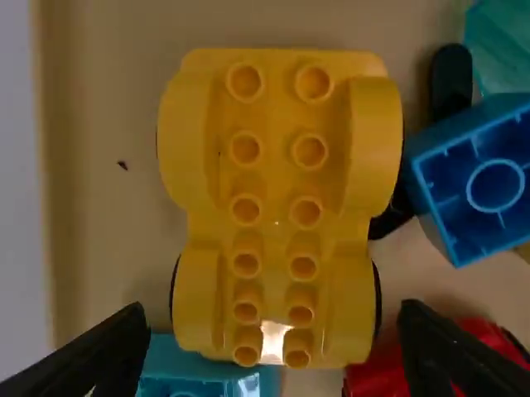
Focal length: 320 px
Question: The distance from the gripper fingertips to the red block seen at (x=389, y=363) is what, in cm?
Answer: about 5 centimetres

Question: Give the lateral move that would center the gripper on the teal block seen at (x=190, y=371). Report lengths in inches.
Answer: left 1 inch

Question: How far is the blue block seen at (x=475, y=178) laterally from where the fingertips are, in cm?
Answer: right 5 centimetres

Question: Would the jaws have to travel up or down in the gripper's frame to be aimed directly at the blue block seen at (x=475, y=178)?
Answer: up

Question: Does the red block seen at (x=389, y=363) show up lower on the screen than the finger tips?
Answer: yes

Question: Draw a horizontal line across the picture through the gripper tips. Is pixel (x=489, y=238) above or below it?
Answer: above

